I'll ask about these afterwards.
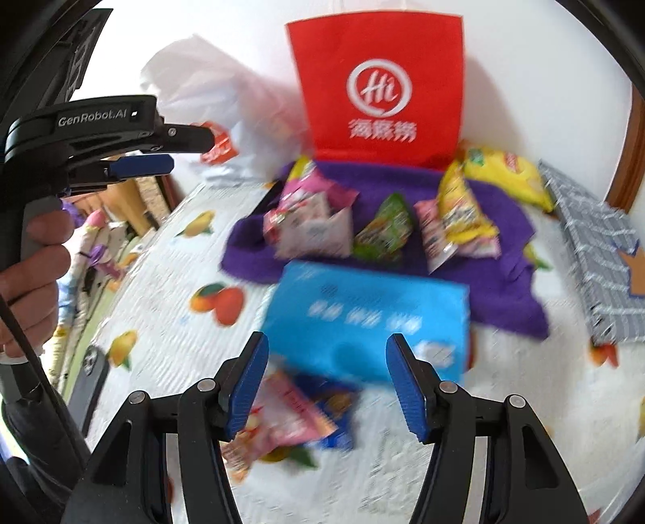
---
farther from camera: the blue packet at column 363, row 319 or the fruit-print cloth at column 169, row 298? the fruit-print cloth
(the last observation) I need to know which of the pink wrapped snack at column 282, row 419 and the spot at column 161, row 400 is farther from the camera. the pink wrapped snack at column 282, row 419
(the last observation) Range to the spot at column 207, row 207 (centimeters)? approx. 40.4 cm
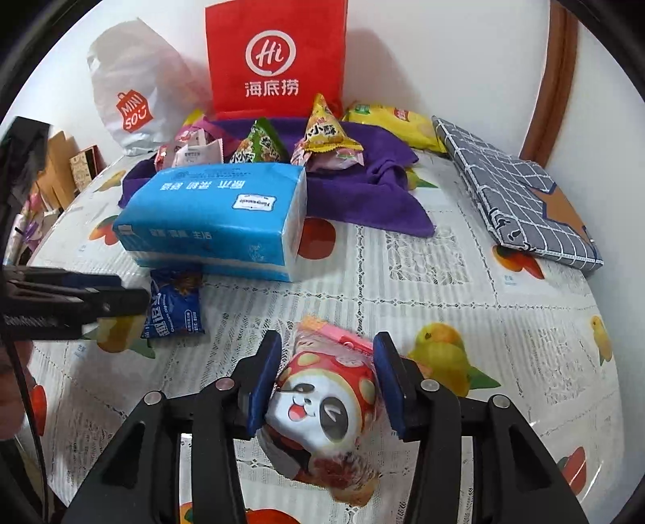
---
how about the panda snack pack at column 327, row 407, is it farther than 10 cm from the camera no
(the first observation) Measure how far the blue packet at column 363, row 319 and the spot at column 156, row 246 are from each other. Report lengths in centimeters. approx. 39.7 cm
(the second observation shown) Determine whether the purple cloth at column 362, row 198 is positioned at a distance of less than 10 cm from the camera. no
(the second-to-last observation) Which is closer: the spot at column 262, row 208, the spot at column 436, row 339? the spot at column 436, row 339
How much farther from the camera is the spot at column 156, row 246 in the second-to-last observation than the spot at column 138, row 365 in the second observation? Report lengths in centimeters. 24.0 cm
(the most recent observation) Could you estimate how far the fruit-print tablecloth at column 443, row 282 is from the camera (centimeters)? approx. 19.1 cm
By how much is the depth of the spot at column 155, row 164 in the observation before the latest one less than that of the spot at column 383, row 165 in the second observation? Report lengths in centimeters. 8.4 cm
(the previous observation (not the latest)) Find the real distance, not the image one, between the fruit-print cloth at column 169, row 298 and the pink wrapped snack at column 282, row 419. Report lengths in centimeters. approx. 23.5 cm
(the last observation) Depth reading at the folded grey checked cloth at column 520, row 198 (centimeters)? approx. 27.0 cm
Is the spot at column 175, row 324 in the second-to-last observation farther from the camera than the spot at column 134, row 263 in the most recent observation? yes
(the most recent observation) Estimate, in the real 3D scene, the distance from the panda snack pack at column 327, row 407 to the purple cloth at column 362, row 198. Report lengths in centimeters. approx. 17.9 cm
